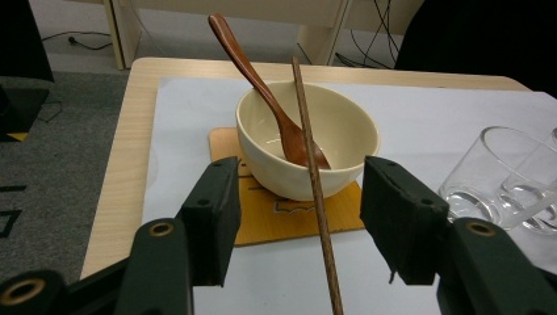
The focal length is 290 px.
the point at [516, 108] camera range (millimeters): 494
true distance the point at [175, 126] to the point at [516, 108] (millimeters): 563
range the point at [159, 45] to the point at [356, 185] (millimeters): 1939
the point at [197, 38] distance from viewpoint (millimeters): 2028
